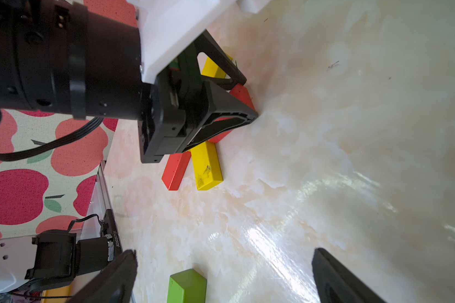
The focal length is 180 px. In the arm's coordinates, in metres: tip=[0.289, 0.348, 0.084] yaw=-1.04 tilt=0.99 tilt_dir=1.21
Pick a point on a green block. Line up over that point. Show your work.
Green block: at (187, 288)
Going straight down, the gripper lands at: (287, 241)
Error right in the picture ≈ -0.097 m
Error up in the picture ≈ -0.049 m
Picture right, in the arm's axes = (cos(yaw), sin(yaw)) = (cos(-1.04), sin(-1.04)) = (0.506, -0.862)
Picture up, in the arm's axes = (-sin(yaw), cos(yaw)) = (0.862, 0.506)
Move = error right × picture right + error up × picture up = -0.097 × (0.506, -0.862) + (-0.049) × (0.862, 0.506) = (-0.091, 0.059) m
New position = tip + move = (0.289, 0.348) + (-0.091, 0.059) = (0.198, 0.407) m
Distance to move = √((-0.091)² + 0.059²) = 0.108 m
Lined up before moving (within 0.02 m)? 0.108 ≥ 0.02, so no
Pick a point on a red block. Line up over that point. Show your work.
Red block: at (179, 159)
Going straight down, the gripper lands at: (287, 241)
Error right in the picture ≈ -0.135 m
Error up in the picture ≈ 0.082 m
Picture right, in the arm's axes = (cos(yaw), sin(yaw)) = (cos(-1.04), sin(-1.04)) = (0.506, -0.862)
Picture up, in the arm's axes = (-sin(yaw), cos(yaw)) = (0.862, 0.506)
Move = error right × picture right + error up × picture up = -0.135 × (0.506, -0.862) + 0.082 × (0.862, 0.506) = (0.002, 0.158) m
New position = tip + move = (0.289, 0.348) + (0.002, 0.158) = (0.291, 0.506) m
Distance to move = √(0.002² + 0.158²) = 0.158 m
Lined up before moving (within 0.02 m)? 0.158 ≥ 0.02, so no
